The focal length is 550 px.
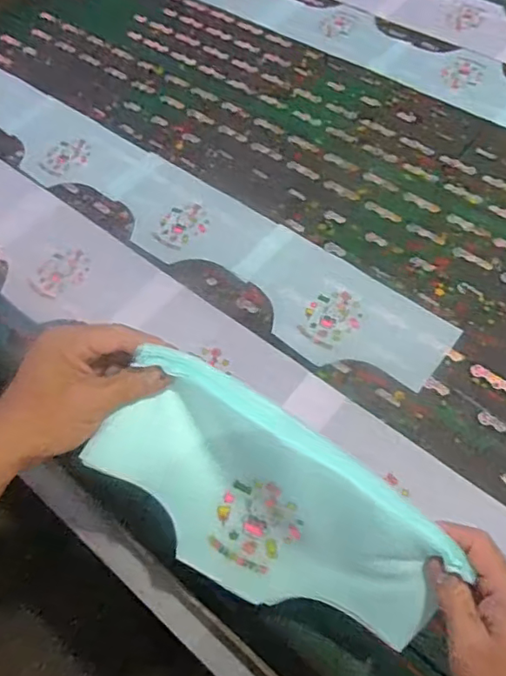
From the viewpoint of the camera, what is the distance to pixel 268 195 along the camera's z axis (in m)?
0.865

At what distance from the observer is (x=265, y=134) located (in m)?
0.954

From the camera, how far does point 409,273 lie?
75.6 cm

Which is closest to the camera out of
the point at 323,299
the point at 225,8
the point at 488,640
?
the point at 488,640

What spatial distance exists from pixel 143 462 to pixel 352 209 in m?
0.537

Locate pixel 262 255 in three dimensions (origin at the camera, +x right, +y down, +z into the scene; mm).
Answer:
(14, -121, 802)

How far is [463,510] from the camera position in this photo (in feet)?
1.933

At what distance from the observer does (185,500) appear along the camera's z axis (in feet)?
1.550

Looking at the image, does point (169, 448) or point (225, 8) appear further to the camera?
point (225, 8)

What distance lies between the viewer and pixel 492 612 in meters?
0.377

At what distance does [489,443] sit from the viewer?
2.027 ft

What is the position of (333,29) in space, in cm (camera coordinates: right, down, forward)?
(16.3, -62.3, 108.7)

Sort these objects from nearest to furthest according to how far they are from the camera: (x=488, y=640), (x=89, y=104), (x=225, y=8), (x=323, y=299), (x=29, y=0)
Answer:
(x=488, y=640) < (x=323, y=299) < (x=89, y=104) < (x=225, y=8) < (x=29, y=0)

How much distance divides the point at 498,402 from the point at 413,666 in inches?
11.93

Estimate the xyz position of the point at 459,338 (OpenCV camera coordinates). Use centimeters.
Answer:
(26.8, 0.1, 69.2)

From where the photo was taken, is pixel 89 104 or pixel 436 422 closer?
pixel 436 422

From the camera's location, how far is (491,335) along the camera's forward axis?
690 millimetres

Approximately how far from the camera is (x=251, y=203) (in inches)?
33.87

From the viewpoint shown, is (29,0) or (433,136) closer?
(433,136)

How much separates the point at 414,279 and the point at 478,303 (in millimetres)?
92

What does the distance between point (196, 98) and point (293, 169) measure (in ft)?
0.892

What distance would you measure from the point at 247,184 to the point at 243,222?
0.079 m

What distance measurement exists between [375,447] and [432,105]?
25.21 inches
